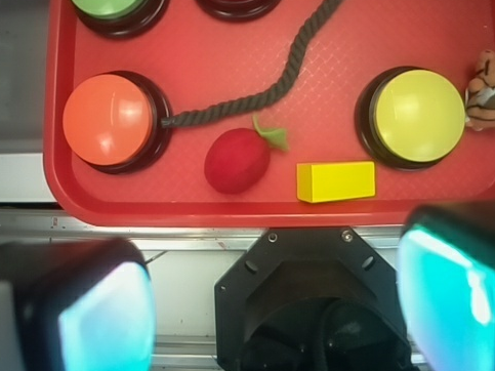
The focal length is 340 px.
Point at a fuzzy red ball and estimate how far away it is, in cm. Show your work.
Pixel: (238, 162)
Endpoints: (211, 186), (261, 136)
Span in the image = √((261 - 211)² + (186 - 136)²) = 71 px
Physical span ≈ 5.5 cm
Distance from the camera = focal length × physical span / span in the image = 340 × 5.5 / 71 = 26.3 cm
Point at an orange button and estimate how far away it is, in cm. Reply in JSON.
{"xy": [110, 120], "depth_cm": 25.6}
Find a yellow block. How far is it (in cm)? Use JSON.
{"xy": [335, 182], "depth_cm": 27.4}
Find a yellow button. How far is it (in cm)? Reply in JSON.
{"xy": [418, 116], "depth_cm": 25.7}
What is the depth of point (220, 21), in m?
0.293
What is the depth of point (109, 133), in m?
0.256
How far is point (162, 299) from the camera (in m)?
0.284
